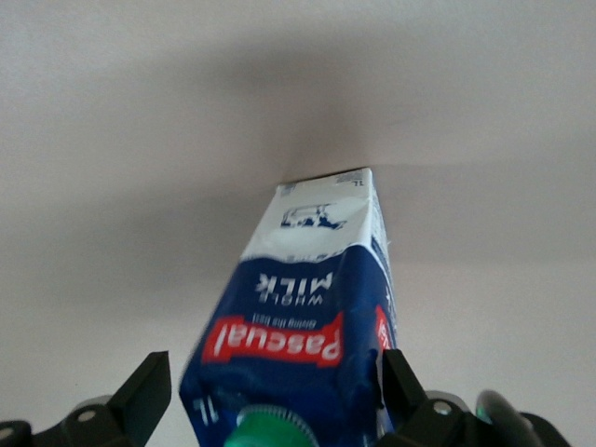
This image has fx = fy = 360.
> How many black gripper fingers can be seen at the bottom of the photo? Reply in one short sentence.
Two black gripper fingers can be seen.
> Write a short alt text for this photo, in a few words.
Upside-down view of a whole milk carton
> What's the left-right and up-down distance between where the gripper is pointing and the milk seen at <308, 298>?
right by 1.4 centimeters, up by 2.9 centimeters
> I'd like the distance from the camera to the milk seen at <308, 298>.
15.5 centimeters
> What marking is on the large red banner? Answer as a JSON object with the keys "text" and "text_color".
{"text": "Pascual", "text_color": "white"}
